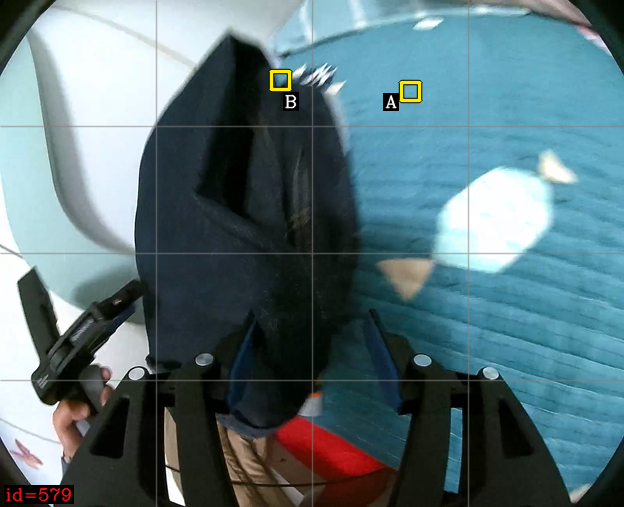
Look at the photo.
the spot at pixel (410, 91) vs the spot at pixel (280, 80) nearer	the spot at pixel (410, 91)
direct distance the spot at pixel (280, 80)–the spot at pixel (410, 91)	0.241 m
